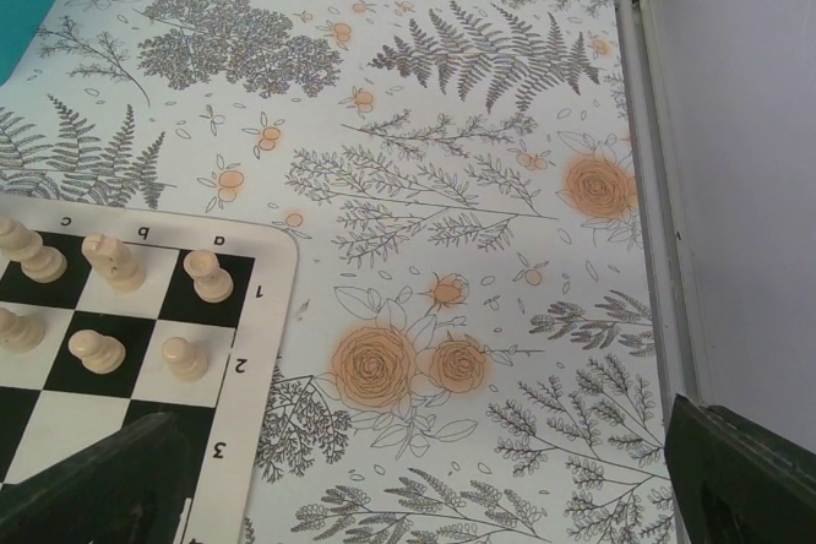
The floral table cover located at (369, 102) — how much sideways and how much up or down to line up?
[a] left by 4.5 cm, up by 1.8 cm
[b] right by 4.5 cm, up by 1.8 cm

a

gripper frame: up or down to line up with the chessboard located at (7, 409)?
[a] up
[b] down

b

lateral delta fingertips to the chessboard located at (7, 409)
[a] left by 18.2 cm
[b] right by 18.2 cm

a

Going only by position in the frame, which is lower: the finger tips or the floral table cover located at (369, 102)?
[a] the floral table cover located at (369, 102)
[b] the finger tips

b

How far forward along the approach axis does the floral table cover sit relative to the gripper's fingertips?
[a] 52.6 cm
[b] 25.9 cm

b

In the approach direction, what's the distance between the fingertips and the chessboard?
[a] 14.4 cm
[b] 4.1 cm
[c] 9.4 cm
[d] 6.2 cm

c

